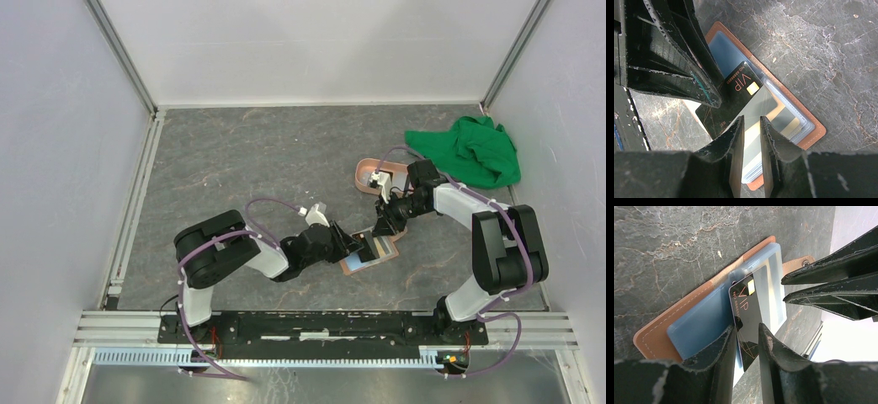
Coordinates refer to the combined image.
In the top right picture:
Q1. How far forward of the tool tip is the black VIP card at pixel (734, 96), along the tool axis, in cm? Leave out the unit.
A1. 3.3

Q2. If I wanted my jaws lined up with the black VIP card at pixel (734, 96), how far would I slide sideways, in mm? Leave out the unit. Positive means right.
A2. -17

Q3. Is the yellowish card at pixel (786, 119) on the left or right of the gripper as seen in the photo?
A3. right

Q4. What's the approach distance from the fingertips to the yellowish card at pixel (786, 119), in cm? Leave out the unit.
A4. 0.8

